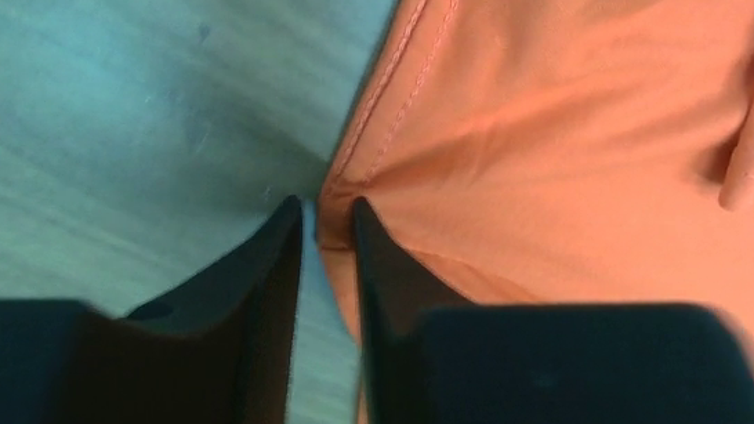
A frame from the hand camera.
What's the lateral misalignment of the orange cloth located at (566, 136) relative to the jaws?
Right by 69 mm.
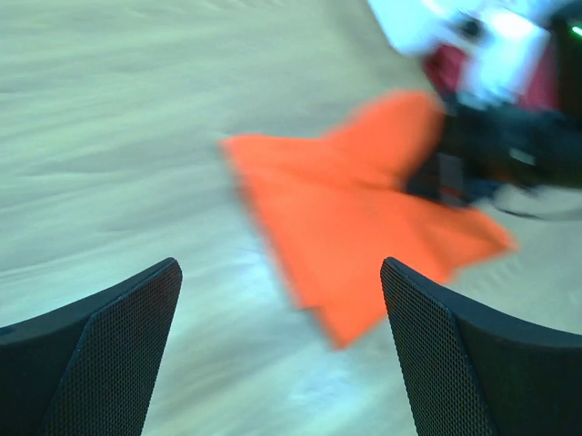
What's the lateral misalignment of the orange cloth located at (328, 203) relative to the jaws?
Right by 45 mm.
